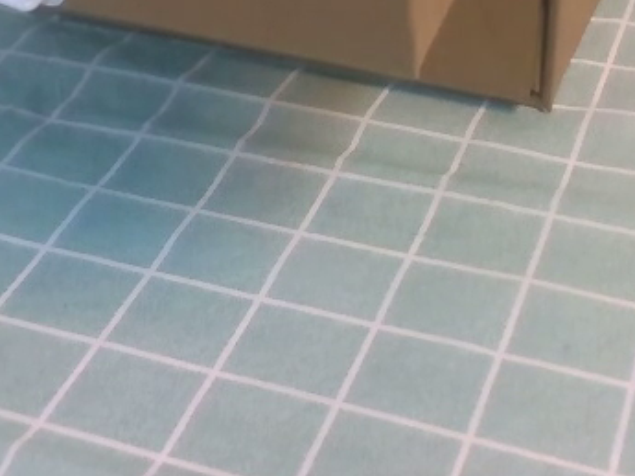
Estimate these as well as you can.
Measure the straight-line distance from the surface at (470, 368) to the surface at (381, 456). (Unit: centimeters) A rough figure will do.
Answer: around 5 cm
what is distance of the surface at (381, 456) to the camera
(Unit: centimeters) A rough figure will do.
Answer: around 37 cm
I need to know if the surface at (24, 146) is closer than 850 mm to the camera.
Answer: yes
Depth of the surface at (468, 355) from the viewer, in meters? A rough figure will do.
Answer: around 0.40 m
